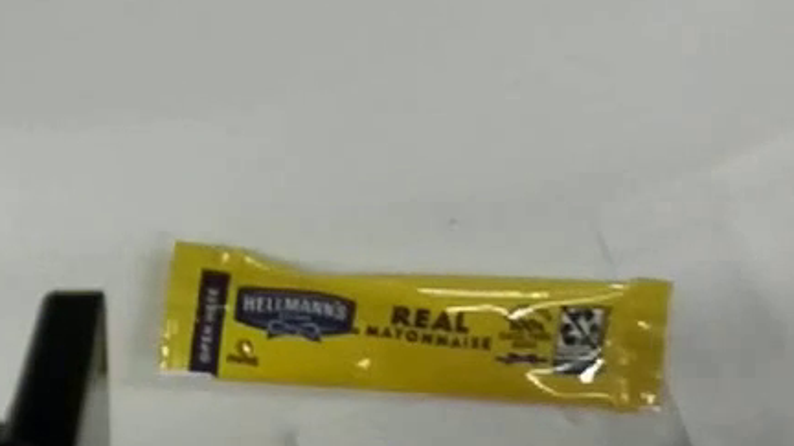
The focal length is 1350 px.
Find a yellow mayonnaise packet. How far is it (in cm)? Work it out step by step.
Location: (419, 336)
Edge pixels: (161, 308), (665, 349)
Size in the image = sqrt((665 - 161)^2 + (349 - 308)^2) = 506 px
Physical size ≈ 11.1 cm
Distance from the camera = focal length * physical size / size in the image = 1350 * 11.1 / 506 = 29.6 cm
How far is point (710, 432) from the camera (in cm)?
30.5
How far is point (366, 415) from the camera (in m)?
0.301
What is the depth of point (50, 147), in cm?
27.9
